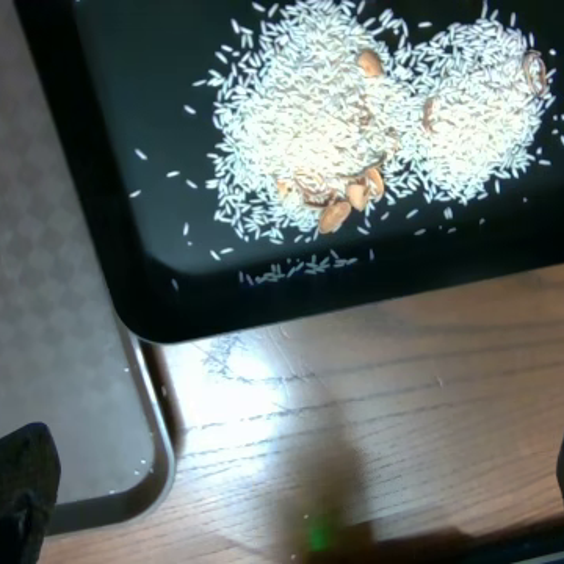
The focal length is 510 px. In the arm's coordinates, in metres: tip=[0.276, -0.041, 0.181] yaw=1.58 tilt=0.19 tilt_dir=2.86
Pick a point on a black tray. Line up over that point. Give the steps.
Black tray: at (122, 52)
Going straight down, the gripper lands at: (280, 257)
Gap right in the image: about -0.078 m
Gap up in the image: about 0.104 m
Image right, in the arm's axes = (cos(yaw), sin(yaw)) = (cos(1.58), sin(1.58)) = (-0.009, 1.000)
Image up, in the arm's axes = (-sin(yaw), cos(yaw)) = (-1.000, -0.009)
Move = gap right * image right + gap up * image up = -0.078 * (-0.009, 1.000) + 0.104 * (-1.000, -0.009) = (-0.103, -0.079) m
New position = tip + move = (0.276, -0.041) + (-0.103, -0.079) = (0.173, -0.120) m
Length of the move = sqrt((-0.103)^2 + (-0.079)^2) = 0.130 m
Lined up to begin with (within 0.02 m)? 0.130 >= 0.02, so no
